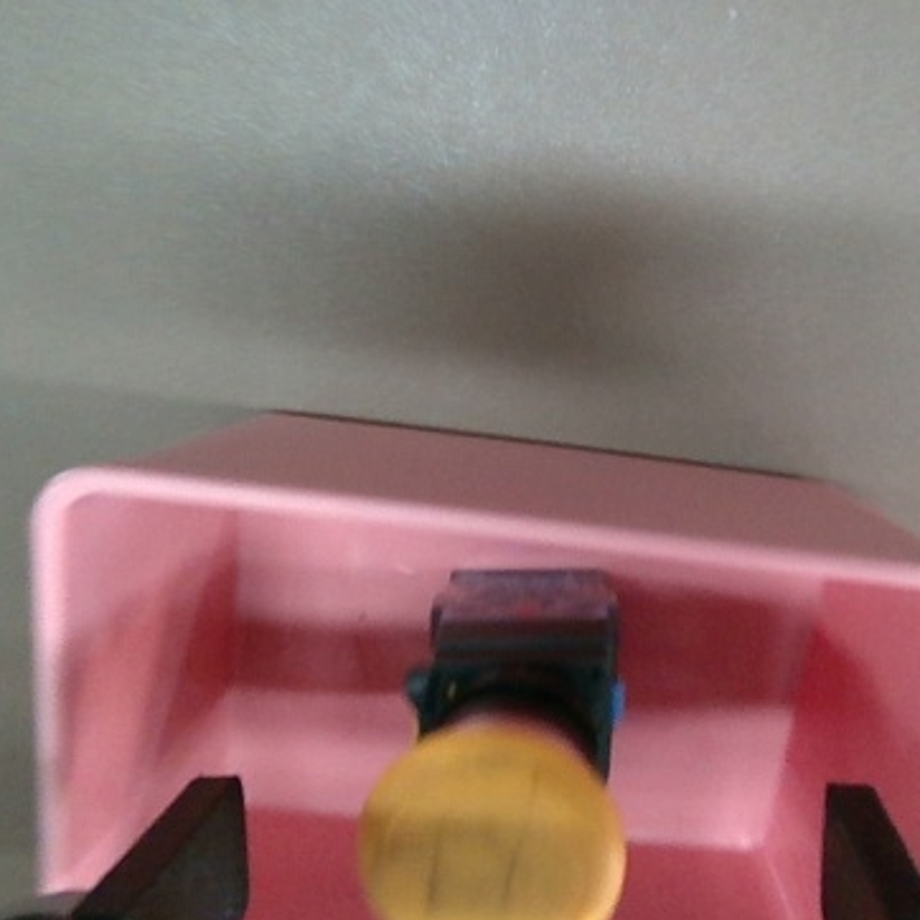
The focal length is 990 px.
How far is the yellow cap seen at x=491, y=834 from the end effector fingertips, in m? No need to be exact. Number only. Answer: 0.03
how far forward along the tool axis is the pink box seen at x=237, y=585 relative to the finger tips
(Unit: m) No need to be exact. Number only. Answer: 0.05
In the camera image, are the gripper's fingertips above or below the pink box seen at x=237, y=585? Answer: below
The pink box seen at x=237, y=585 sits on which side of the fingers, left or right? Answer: left
